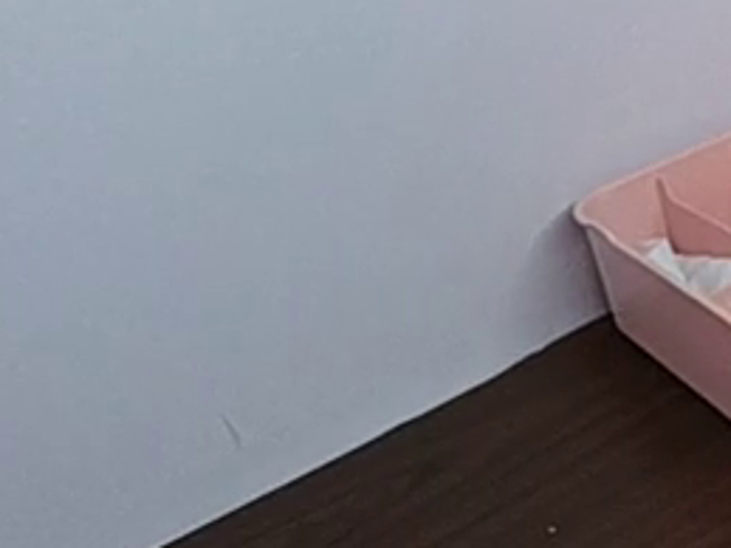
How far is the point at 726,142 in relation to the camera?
543 mm

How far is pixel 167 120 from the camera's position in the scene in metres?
0.466

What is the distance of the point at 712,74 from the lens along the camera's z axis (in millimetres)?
547

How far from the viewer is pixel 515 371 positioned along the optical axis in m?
0.554

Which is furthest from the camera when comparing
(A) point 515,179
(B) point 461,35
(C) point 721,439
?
(A) point 515,179

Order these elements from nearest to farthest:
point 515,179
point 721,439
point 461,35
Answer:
1. point 721,439
2. point 461,35
3. point 515,179

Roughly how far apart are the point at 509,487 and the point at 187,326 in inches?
7.42

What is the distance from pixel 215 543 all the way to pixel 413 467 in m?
0.118

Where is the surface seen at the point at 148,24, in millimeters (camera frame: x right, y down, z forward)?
(-109, -119, 447)

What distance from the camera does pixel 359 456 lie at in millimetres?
535

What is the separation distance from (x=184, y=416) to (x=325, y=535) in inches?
4.07

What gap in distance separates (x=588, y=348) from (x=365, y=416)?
138 mm

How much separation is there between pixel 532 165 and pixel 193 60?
0.654 feet

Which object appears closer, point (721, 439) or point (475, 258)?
point (721, 439)

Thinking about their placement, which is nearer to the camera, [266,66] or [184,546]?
[266,66]

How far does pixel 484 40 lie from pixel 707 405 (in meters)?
0.229

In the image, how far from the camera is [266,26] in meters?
0.465

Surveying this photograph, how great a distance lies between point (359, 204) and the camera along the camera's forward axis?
1.676 ft

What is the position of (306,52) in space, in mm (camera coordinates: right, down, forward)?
(-32, -111, 474)

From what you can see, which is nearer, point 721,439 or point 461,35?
point 721,439

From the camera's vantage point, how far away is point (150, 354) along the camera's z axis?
504mm

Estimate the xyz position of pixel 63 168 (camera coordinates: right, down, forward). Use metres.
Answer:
(-0.151, -0.051, 0.458)

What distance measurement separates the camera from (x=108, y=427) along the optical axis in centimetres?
51.1
